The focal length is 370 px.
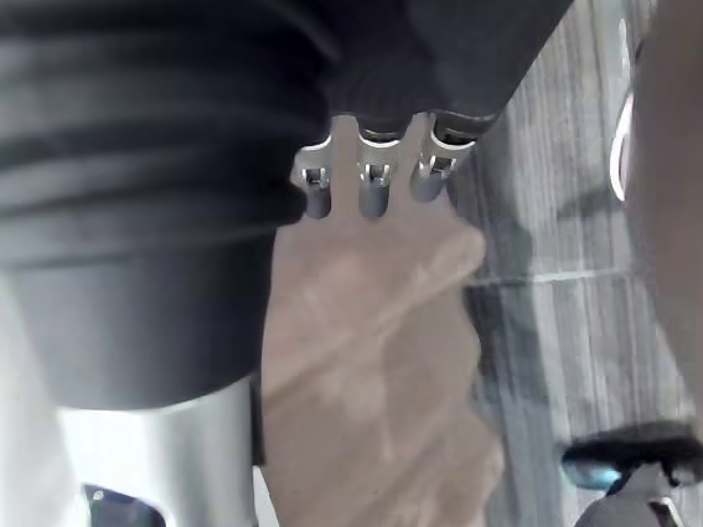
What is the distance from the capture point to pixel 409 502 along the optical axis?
36.1 cm

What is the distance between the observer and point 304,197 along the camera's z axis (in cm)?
6.9

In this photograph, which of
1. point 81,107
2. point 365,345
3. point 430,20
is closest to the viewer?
point 81,107

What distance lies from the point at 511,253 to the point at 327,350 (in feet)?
1.389

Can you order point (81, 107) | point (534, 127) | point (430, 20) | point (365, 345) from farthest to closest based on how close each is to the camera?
point (534, 127) > point (365, 345) > point (430, 20) > point (81, 107)

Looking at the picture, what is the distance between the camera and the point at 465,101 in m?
0.088

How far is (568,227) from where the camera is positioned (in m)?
0.565

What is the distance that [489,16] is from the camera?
69 millimetres

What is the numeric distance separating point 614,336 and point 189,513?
656 millimetres

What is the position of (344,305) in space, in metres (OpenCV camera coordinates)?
(-0.006, 0.037, 0.324)

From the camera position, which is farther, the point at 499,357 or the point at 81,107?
the point at 499,357

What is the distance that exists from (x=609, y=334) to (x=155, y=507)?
660mm

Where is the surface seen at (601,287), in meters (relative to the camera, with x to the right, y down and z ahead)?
(0.359, 0.035, 0.561)

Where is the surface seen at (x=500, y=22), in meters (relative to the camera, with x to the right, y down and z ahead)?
(0.026, -0.042, 0.070)

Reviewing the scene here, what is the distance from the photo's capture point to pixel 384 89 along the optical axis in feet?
0.269

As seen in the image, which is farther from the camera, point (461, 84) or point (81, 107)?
point (461, 84)

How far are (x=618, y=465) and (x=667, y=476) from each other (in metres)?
0.062

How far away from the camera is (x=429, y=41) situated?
7.1 centimetres

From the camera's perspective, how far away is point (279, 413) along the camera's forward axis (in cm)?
24.9

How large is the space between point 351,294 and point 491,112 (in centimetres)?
25.0

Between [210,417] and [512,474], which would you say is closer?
[210,417]

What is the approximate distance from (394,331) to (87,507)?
334 millimetres

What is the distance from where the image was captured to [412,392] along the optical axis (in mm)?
389
